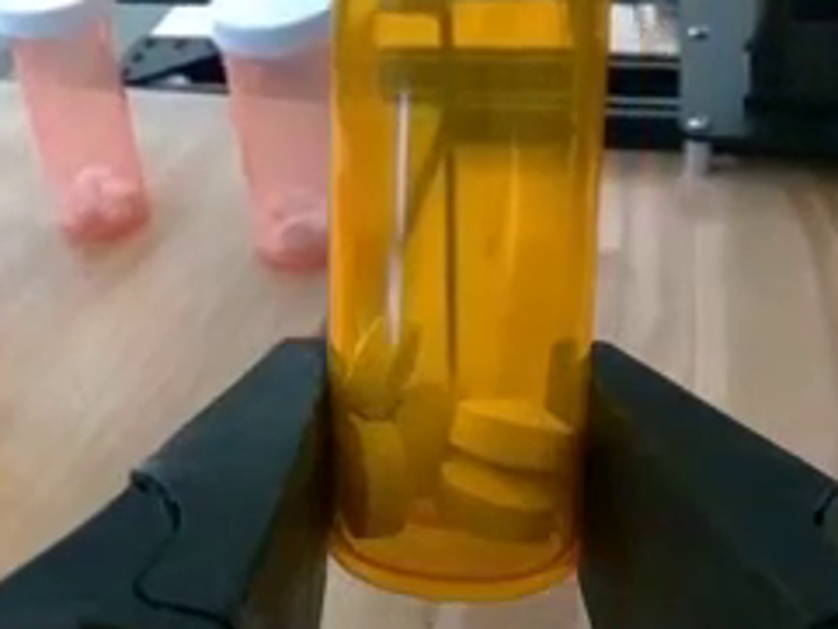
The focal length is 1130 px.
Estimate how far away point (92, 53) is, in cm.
26.2
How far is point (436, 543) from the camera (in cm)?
9.0
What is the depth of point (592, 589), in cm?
9.4
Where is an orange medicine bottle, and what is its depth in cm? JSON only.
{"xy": [453, 192], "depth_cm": 8.9}
